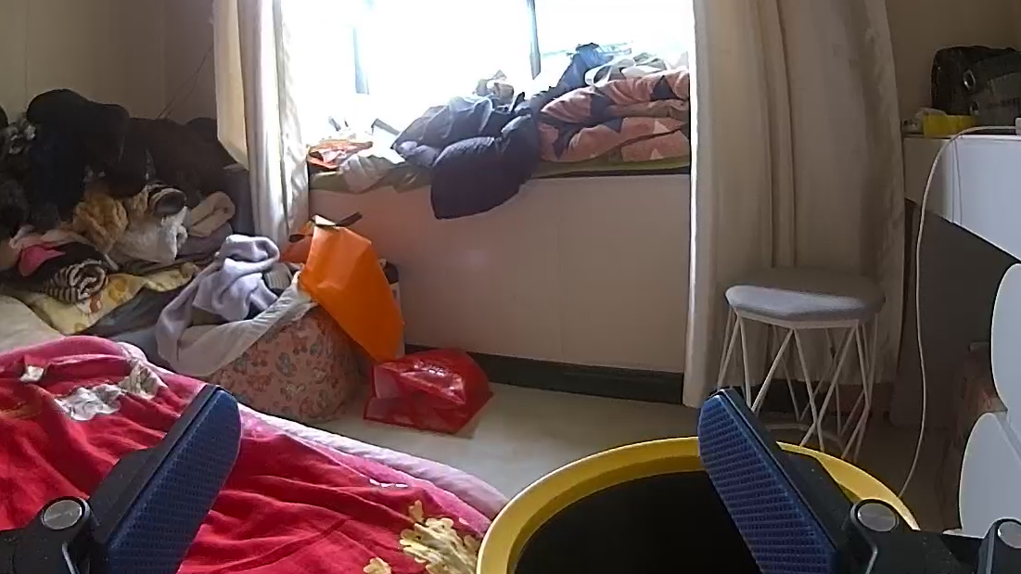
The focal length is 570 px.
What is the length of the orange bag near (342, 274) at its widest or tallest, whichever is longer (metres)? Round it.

0.4 m

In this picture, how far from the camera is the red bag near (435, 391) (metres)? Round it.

1.6 m

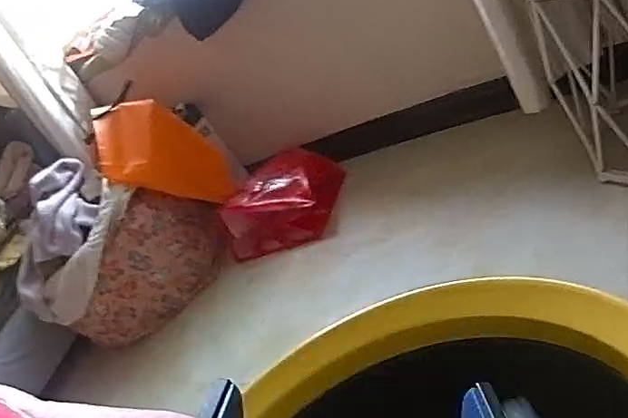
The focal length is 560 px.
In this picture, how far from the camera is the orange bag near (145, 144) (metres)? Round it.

1.4 m

